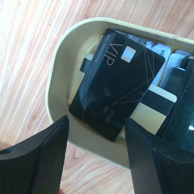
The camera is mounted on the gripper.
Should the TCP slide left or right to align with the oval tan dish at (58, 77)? That's left.
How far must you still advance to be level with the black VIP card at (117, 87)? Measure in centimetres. Close to 2.0cm.
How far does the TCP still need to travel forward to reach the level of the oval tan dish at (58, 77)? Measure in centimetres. 3.3cm along the approach axis.
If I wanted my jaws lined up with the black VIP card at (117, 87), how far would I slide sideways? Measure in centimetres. Probably 1.7cm to the right.
